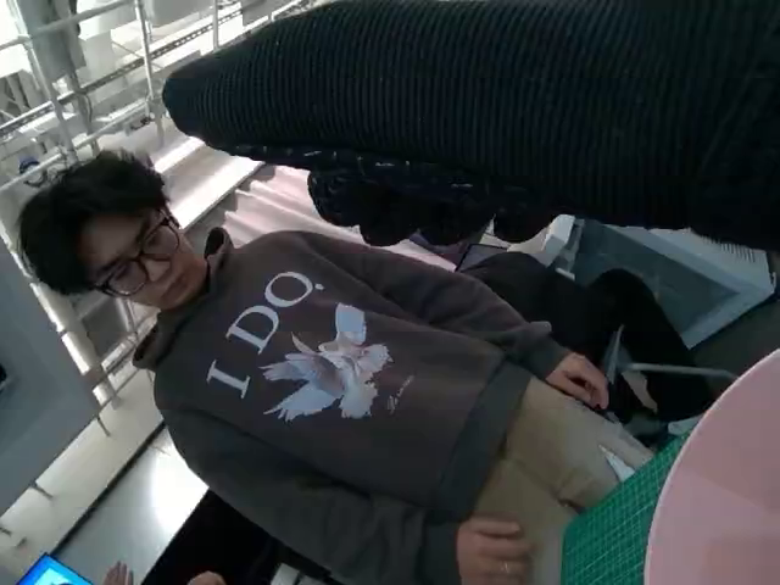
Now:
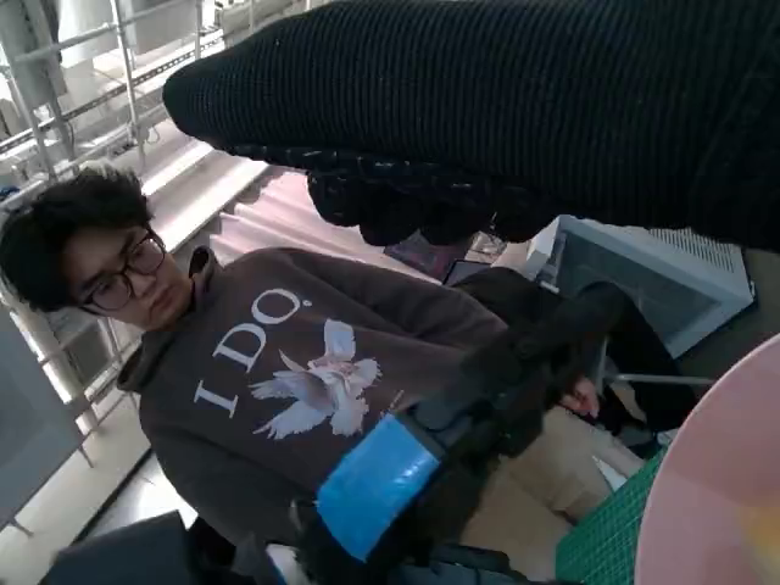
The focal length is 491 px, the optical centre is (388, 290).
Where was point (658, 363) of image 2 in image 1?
[672, 353]
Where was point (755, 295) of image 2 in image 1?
[776, 286]
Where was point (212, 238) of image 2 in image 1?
[228, 214]
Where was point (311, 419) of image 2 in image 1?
[321, 402]
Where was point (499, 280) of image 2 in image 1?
[514, 266]
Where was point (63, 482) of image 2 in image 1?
[81, 449]
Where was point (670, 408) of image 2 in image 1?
[683, 398]
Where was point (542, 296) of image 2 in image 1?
[558, 283]
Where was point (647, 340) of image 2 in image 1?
[662, 329]
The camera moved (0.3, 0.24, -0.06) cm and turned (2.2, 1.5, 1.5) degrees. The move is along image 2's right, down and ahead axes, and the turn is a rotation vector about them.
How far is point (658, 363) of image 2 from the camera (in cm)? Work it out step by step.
Match in image 1: (672, 353)
Lens distortion: small
Corrected for the turn = (672, 353) rotated by (-2.2, -1.5, -1.5) degrees = (658, 364)
Parallax in y = 364 - 363 = 1 px, too small to triangulate
Depth ≈ 152.3 cm
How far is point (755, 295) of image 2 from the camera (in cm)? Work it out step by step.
Match in image 1: (776, 286)
Lens distortion: small
Corrected for the turn = (776, 286) rotated by (-2.2, -1.5, -1.5) degrees = (756, 295)
Parallax in x = 756 - 755 = 1 px, too small to triangulate
Depth ≈ 169.9 cm
